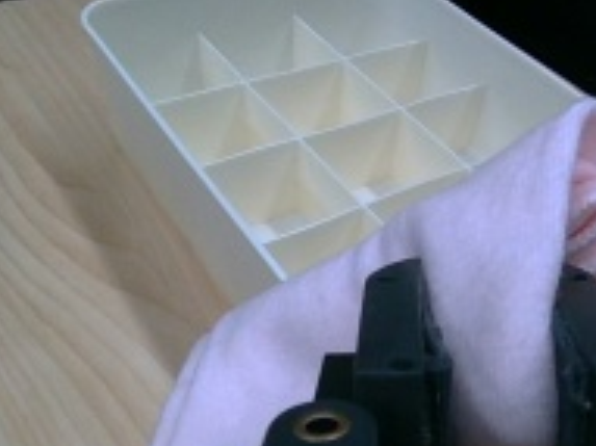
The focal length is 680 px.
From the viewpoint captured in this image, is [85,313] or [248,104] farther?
[248,104]

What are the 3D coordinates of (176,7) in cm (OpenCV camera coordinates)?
(-6.4, -11.8, 39.9)

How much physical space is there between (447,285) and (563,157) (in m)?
0.024

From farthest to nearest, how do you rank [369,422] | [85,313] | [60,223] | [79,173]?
[79,173] > [60,223] > [85,313] > [369,422]

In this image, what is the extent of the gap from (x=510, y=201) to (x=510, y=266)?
0.033ft

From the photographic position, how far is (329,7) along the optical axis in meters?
0.440

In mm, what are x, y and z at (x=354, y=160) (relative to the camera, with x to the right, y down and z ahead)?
(31, -33, 370)

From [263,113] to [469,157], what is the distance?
0.421 feet

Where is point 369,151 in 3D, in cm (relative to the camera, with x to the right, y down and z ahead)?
(4.0, -3.9, 37.2)

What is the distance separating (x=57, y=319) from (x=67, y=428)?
0.188 feet

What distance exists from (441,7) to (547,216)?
1.132 feet

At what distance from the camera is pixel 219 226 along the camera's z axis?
0.931 feet

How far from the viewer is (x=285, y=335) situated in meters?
0.128

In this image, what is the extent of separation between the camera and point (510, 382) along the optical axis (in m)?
0.080

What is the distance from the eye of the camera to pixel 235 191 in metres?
0.344

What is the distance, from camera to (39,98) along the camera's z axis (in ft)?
1.474

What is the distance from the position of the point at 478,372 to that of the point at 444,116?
318 millimetres

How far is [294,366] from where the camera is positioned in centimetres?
12.3

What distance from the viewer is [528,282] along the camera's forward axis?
0.277 feet

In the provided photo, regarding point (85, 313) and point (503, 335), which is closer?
point (503, 335)

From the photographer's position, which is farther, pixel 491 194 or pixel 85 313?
pixel 85 313

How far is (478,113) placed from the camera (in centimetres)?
39.6

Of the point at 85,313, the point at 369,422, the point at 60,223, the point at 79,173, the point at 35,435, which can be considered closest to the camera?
the point at 369,422
